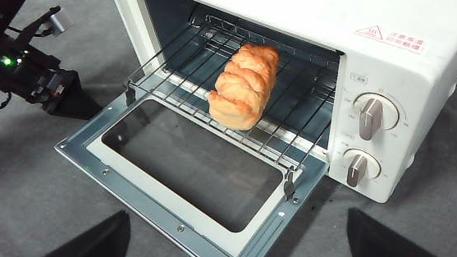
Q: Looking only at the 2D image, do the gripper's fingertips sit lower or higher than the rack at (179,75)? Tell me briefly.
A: In the 2D image, the gripper's fingertips appear lower than the rack at (179,75).
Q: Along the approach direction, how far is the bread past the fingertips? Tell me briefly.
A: Around 26.3 centimeters to go.
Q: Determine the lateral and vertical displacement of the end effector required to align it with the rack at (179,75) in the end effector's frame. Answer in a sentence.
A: It's 8.2 centimeters to the left and 4.1 centimeters down.
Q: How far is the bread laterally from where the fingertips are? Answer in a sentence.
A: It's 0.7 centimeters to the right.
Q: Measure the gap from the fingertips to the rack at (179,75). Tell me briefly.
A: Looks like 41.7 centimeters.
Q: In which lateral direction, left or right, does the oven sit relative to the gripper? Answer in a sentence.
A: That's right.
